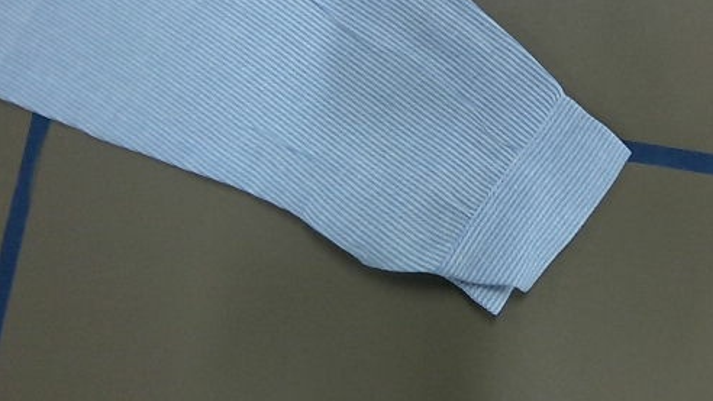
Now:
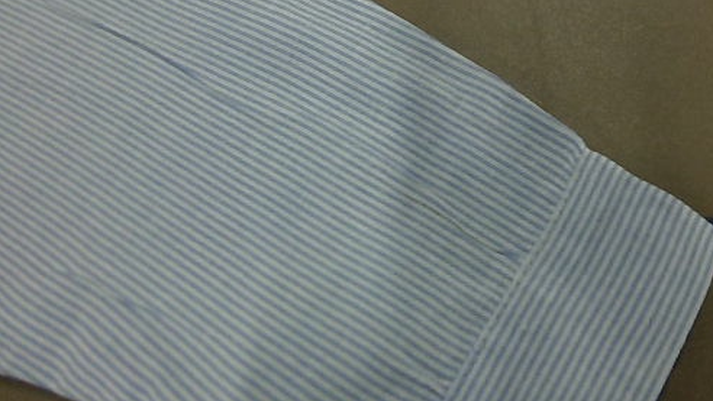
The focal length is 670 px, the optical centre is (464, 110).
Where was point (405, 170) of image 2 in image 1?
[457, 91]
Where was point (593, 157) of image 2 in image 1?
[566, 99]
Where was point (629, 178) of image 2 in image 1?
[584, 114]
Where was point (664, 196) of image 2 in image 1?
[601, 127]
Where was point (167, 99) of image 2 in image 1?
[310, 25]
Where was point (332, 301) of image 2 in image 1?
[411, 162]
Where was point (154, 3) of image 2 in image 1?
out of view
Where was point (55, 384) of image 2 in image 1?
[252, 189]
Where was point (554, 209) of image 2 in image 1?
[540, 126]
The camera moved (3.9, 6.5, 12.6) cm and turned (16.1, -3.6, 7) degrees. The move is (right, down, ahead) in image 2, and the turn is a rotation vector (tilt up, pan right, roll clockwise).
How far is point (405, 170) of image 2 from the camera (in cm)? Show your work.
Match in image 1: (457, 91)
Lens distortion: small
With the camera's turn undone = (457, 91) rotated by (-16.1, 3.6, -7) degrees = (509, 281)
Parallax in y = 281 - 170 = 111 px
Pixels from centre = 281 - 110 = 171 px
Depth = (focal length * move down - pixels from centre * move ahead) / parallax = (670 * 6.5 - 171 * 12.6) / 111 = (4355 - 2154.6) / 111 = 2200.4 / 111 = 19.8 cm
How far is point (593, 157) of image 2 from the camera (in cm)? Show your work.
Match in image 1: (566, 99)
Lens distortion: small
With the camera's turn undone = (566, 99) rotated by (-16.1, 3.6, -7) degrees = (624, 276)
Parallax in y = 276 - 157 = 119 px
Pixels from centre = 276 - 110 = 166 px
Depth = (focal length * move down - pixels from centre * move ahead) / parallax = (670 * 6.5 - 166 * 12.6) / 119 = (4355 - 2091.6) / 119 = 2263.4 / 119 = 19.0 cm
